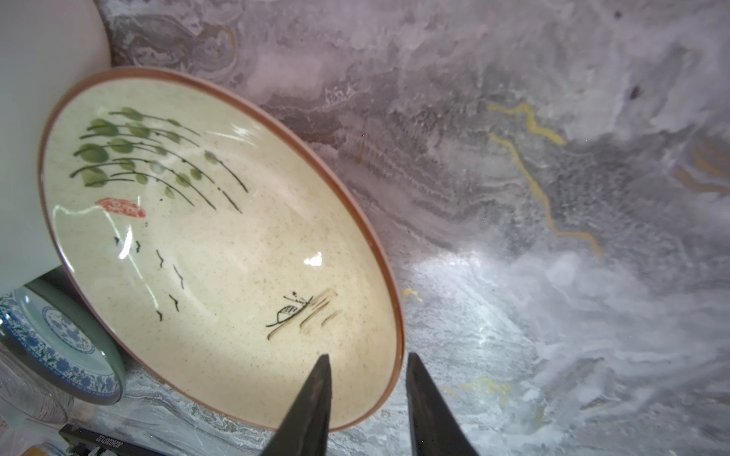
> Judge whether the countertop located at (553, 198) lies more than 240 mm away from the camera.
no
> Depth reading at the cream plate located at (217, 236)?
I'd say 136 mm.
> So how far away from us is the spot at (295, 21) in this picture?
Somewhere near 92 mm.
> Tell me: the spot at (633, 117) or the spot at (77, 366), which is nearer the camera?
That's the spot at (633, 117).
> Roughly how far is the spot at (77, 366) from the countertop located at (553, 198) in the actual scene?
That's roughly 423 mm.
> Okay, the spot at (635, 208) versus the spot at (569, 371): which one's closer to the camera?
I'd say the spot at (635, 208).
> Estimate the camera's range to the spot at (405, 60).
The depth is 89 mm.
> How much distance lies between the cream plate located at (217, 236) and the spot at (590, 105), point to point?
About 166 mm, straight-line.
